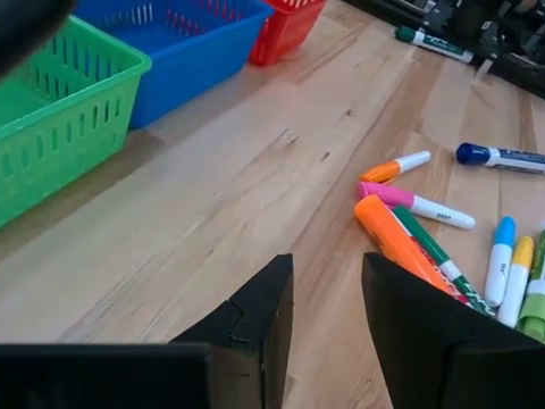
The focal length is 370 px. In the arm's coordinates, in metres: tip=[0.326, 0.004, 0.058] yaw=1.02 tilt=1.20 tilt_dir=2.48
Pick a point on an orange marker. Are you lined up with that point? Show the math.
Orange marker: pixel (400, 249)
Going straight down, the gripper lands at: (278, 370)
Offset right in the image ≈ 0.063 m
Offset up in the image ≈ 0.069 m
Image right, in the arm's axes = (cos(yaw), sin(yaw)) = (cos(1.02), sin(1.02)) = (0.523, 0.852)
Image up, in the arm's axes = (-sin(yaw), cos(yaw)) = (-0.852, 0.523)
Move = offset right · image right + offset up · image up = 0.063 · (0.523, 0.852) + 0.069 · (-0.852, 0.523) = (-0.026, 0.090) m
Goal = tip + move = (0.326, 0.004) + (-0.026, 0.090) = (0.300, 0.094) m
Length of the move = √((-0.026)² + 0.090²) = 0.094 m
Lined up (within 0.02 m)? 0.094 ≥ 0.02, so no
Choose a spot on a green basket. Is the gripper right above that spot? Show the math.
Green basket: pixel (41, 128)
Going straight down, the gripper lands at: (278, 370)
Offset right in the image ≈ -0.108 m
Offset up in the image ≈ 0.054 m
Image right, in the arm's axes = (cos(yaw), sin(yaw)) = (cos(1.02), sin(1.02)) = (0.523, 0.852)
Image up, in the arm's axes = (-sin(yaw), cos(yaw)) = (-0.852, 0.523)
Move = offset right · image right + offset up · image up = -0.108 · (0.523, 0.852) + 0.054 · (-0.852, 0.523) = (-0.102, -0.064) m
Goal = tip + move = (0.326, 0.004) + (-0.102, -0.064) = (0.224, -0.060) m
Length of the move = √((-0.102)² + (-0.064)²) = 0.120 m
Lined up (within 0.02 m)? 0.120 ≥ 0.02, so no
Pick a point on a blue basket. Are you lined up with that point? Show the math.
Blue basket: pixel (160, 30)
Going straight down, the gripper lands at: (278, 370)
Offset right in the image ≈ -0.123 m
Offset up in the image ≈ 0.272 m
Image right, in the arm's axes = (cos(yaw), sin(yaw)) = (cos(1.02), sin(1.02)) = (0.523, 0.852)
Image up, in the arm's axes = (-sin(yaw), cos(yaw)) = (-0.852, 0.523)
Move = offset right · image right + offset up · image up = -0.123 · (0.523, 0.852) + 0.272 · (-0.852, 0.523) = (-0.296, 0.037) m
Goal = tip + move = (0.326, 0.004) + (-0.296, 0.037) = (0.030, 0.041) m
Length of the move = √((-0.296)² + 0.037²) = 0.298 m
Lined up (within 0.02 m)? 0.298 ≥ 0.02, so no
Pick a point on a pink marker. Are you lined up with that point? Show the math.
Pink marker: pixel (394, 197)
Going straight down, the gripper lands at: (278, 370)
Offset right in the image ≈ 0.070 m
Offset up in the image ≈ 0.118 m
Image right, in the arm's axes = (cos(yaw), sin(yaw)) = (cos(1.02), sin(1.02)) = (0.523, 0.852)
Image up, in the arm's axes = (-sin(yaw), cos(yaw)) = (-0.852, 0.523)
Move = offset right · image right + offset up · image up = 0.070 · (0.523, 0.852) + 0.118 · (-0.852, 0.523) = (-0.064, 0.121) m
Goal = tip + move = (0.326, 0.004) + (-0.064, 0.121) = (0.262, 0.125) m
Length of the move = √((-0.064)² + 0.121²) = 0.137 m
Lined up (within 0.02 m)? 0.137 ≥ 0.02, so no
